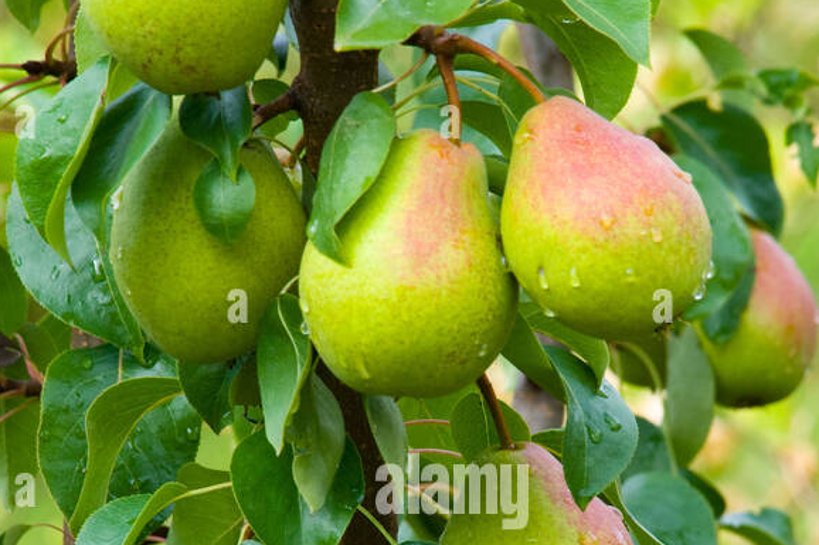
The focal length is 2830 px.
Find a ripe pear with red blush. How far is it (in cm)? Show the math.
Location: (413, 276)
Edges: (381, 392), (448, 142)
Size in the image = √((448 - 381)² + (392 - 142)²) = 259 px
True size ≈ 8.1 cm
Depth = focal length · true size / size in the image = 2830 · 8.1 / 259 = 88.5 cm
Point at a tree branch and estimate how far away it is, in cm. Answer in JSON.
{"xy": [366, 544], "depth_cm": 99.2}
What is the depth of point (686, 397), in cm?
134.6
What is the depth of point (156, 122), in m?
0.94
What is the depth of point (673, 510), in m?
1.24
